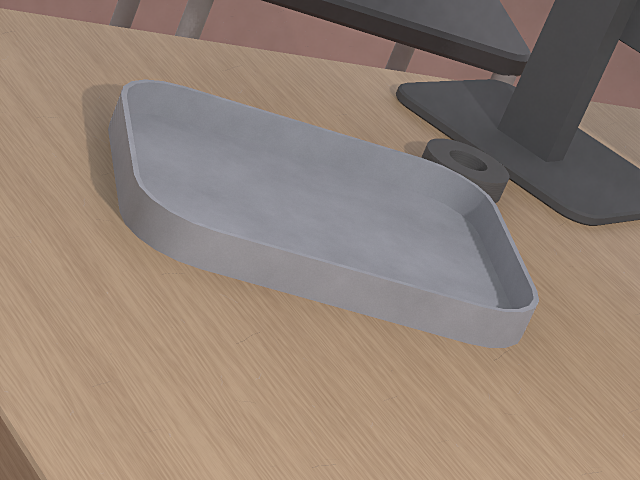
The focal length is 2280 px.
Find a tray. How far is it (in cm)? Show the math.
Position in the image: (316, 214)
Endpoints: (111, 153), (531, 279)
Size in pixels = sqrt((531 - 111)**2 + (279 - 153)**2) = 438 px
Real size ~ 30.2 cm
Depth = focal length * real size / size in pixels = 2280 * 30.2 / 438 = 157.2 cm
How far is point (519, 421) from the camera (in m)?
1.435
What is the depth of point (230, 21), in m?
3.874
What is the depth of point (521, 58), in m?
2.702
